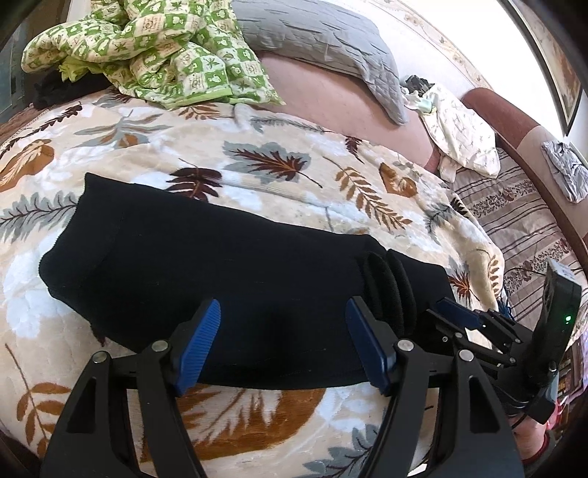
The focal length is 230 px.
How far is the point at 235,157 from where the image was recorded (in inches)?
11.80

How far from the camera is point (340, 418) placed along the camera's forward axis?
132 mm

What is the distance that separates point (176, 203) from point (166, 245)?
0.04m

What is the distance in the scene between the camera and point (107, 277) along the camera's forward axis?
11.3cm

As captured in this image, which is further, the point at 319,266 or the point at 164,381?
the point at 319,266

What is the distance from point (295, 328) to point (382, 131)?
0.64 metres

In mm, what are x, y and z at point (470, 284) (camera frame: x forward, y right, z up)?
(333, 380, -88)

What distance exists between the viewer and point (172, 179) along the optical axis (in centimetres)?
22.6

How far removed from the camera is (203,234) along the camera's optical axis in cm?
16.4

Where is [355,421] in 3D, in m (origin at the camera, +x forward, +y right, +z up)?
(0.132, 0.059, -0.146)

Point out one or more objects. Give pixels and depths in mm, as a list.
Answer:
- black knit pants (220, 279): 151 mm

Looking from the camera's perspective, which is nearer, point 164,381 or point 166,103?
point 164,381

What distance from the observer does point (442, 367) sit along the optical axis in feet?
0.20

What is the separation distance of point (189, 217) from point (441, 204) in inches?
21.13

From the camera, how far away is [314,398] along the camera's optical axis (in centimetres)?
13.8

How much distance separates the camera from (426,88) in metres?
0.61

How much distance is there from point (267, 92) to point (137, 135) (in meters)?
0.29

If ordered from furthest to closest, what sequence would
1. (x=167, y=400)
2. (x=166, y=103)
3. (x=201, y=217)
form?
(x=166, y=103) > (x=201, y=217) > (x=167, y=400)
